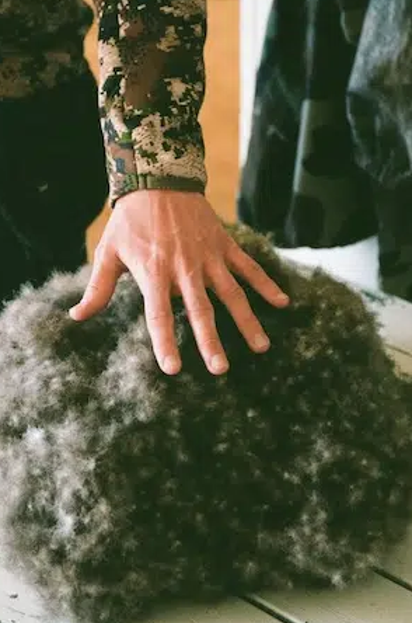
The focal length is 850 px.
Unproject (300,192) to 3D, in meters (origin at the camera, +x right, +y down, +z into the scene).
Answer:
(0.11, -0.14, 1.02)

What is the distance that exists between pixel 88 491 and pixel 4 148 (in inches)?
15.6

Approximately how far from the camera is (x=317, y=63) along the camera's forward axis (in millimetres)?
969

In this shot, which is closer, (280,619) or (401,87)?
(280,619)

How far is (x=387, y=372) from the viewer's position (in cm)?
71

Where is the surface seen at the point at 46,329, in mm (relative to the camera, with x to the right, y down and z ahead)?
(-125, 14, 666)

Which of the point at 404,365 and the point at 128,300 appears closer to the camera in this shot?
the point at 128,300

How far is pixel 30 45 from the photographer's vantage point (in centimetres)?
83

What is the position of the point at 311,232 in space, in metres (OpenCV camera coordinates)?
(0.13, -0.10, 1.05)

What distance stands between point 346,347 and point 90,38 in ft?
6.65

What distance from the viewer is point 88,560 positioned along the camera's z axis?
0.62 m

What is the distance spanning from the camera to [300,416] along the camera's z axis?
2.13 ft

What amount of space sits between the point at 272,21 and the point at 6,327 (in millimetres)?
547

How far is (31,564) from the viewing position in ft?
2.10

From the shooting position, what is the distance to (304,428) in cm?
65

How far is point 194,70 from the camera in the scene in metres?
0.68

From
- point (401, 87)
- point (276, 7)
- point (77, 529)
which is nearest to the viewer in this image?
point (77, 529)

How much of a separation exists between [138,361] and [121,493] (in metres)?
0.10

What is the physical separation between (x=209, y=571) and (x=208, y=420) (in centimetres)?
12

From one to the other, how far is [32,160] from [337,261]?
537 mm

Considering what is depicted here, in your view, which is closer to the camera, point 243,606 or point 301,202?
point 243,606

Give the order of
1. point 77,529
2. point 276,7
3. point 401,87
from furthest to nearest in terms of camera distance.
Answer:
point 276,7 → point 401,87 → point 77,529

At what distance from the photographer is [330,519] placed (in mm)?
650
